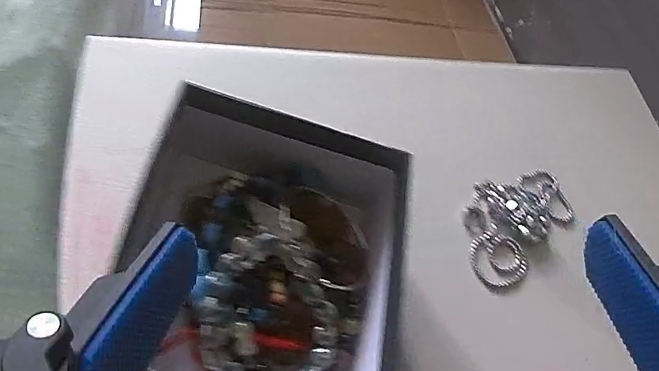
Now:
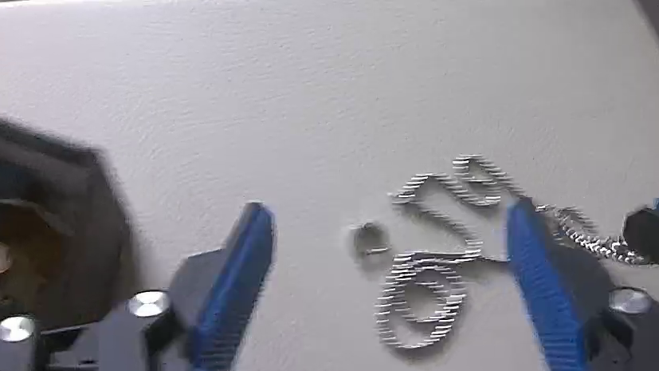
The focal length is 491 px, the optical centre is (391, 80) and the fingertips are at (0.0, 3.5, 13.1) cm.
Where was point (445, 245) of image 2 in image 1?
[515, 224]
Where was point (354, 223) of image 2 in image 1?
[464, 207]
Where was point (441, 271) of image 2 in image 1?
[513, 240]
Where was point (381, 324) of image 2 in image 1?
[481, 268]
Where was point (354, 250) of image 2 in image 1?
[464, 222]
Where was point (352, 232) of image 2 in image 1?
[464, 212]
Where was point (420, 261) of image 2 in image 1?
[501, 233]
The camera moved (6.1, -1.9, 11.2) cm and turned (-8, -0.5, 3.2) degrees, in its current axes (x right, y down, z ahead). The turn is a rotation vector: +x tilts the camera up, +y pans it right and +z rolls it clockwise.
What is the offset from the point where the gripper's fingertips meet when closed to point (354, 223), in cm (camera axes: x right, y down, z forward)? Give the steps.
In image 1: (464, 207)
Lens distortion: small
With the camera's turn undone = (464, 207) rotated by (8, 0.5, -3.2) degrees = (471, 132)
Shift in x = 471 - 354 = 117 px
Pixels from centre = 471 - 391 = 80 px
Depth = (focal length · move right - pixels from centre · move ahead) / shift = (491 · 6.1 - 80 · 11.2) / 117 = (2995.1 - 896) / 117 = 2099.1 / 117 = 17.9 cm
Right of the camera ≈ -1.4 cm
Down from the camera ≈ 5.4 cm
Offset = (right, down, depth) - fingertips = (-1.4, 5.4, 17.9) - (0.0, 3.5, 13.1) = (-1.4, 1.9, 4.8) cm
Would closing now pinch that exact spot? no
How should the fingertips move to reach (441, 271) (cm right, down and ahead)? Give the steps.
In image 1: (513, 240)
Lens distortion: small
With the camera's turn undone = (513, 240) rotated by (8, 0.5, -3.2) degrees = (520, 160)
Shift in y = 160 - 271 = -111 px
Pixels from centre = 160 - 80 = 80 px
Depth = (focal length · move down - pixels from centre · move ahead) / shift = (491 · (-1.9) - 80 · 11.2) / (-111) = (-932.9 - 896) / (-111) = -1828.9 / (-111) = 16.5 cm
Right of the camera ≈ 1.8 cm
Down from the camera ≈ 6.8 cm
Offset = (right, down, depth) - fingertips = (1.8, 6.8, 16.5) - (0.0, 3.5, 13.1) = (1.8, 3.3, 3.4) cm
Would closing now pinch that exact spot? no
